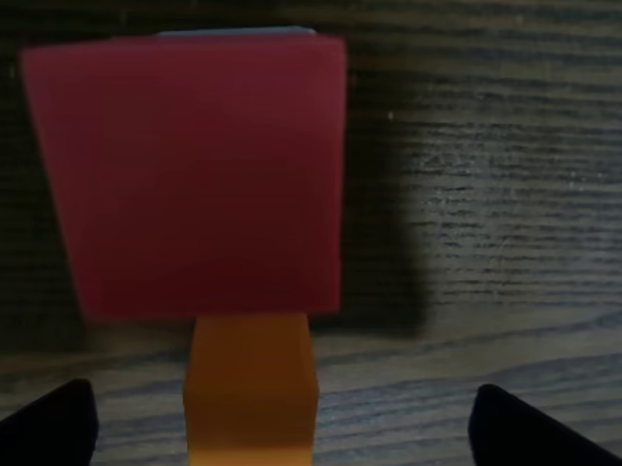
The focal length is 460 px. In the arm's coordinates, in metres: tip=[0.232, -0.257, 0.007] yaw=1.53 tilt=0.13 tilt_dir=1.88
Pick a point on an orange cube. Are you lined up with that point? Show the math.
Orange cube: at (249, 410)
Going straight down, the gripper lands at: (278, 412)
Error right in the picture: about -0.005 m
Error up in the picture: about 0.010 m
Picture right, in the arm's axes = (cos(yaw), sin(yaw)) = (cos(1.53), sin(1.53)) = (0.041, 0.999)
Picture up, in the arm's axes = (-sin(yaw), cos(yaw)) = (-0.999, 0.041)
Move = error right * picture right + error up * picture up = -0.005 * (0.041, 0.999) + 0.010 * (-0.999, 0.041) = (-0.010, -0.005) m
Target = tip + move = (0.232, -0.257) + (-0.010, -0.005) = (0.222, -0.262) m
Distance to move = sqrt((-0.010)^2 + (-0.005)^2) = 0.011 m
Lined up (within 0.02 m)? 0.011 < 0.02, so yes
